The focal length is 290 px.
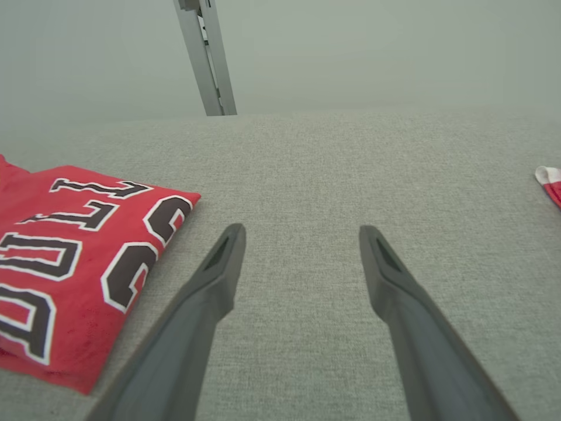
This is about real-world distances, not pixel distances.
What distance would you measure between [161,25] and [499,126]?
2.054ft

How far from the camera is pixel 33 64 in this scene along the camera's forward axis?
2.094 ft

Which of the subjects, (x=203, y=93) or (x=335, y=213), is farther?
(x=203, y=93)

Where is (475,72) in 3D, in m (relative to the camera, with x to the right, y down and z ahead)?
(0.426, -0.302, 0.602)

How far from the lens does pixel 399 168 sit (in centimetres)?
25.6

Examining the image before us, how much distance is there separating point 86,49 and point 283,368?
76.0 cm

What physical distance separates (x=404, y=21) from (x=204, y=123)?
465 millimetres

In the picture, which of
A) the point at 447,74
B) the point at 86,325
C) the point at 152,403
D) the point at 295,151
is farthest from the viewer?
the point at 447,74

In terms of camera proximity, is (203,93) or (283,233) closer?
(283,233)

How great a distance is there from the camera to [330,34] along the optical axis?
22.74 inches

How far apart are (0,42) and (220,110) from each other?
48.6 centimetres

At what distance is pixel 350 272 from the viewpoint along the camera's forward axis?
0.587 feet

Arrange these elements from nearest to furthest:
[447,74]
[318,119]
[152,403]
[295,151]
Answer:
1. [152,403]
2. [295,151]
3. [318,119]
4. [447,74]

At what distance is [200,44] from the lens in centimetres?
60.7

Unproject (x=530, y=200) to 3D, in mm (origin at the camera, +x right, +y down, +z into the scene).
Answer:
(196, -8, 215)

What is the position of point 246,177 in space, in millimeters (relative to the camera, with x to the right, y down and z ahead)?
(-30, -30, 262)

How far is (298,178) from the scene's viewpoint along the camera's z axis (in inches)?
10.04

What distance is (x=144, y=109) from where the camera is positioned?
0.70 metres

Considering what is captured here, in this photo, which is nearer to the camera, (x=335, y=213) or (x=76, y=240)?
(x=76, y=240)

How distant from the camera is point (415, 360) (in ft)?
0.21

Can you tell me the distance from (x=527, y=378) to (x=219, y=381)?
0.15 meters

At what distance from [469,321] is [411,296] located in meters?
0.11

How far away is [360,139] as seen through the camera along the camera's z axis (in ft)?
0.99
